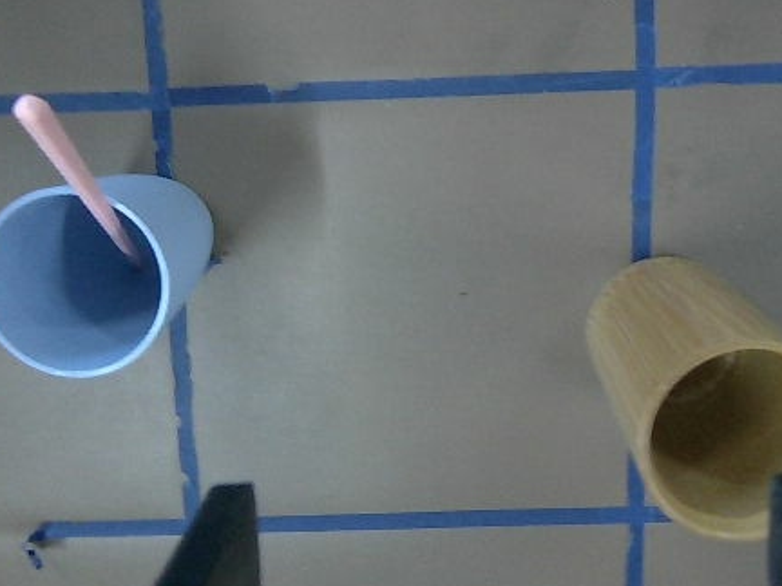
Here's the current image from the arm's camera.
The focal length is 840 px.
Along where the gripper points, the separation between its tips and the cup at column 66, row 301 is 225 mm.
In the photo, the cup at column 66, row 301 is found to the left of the gripper.
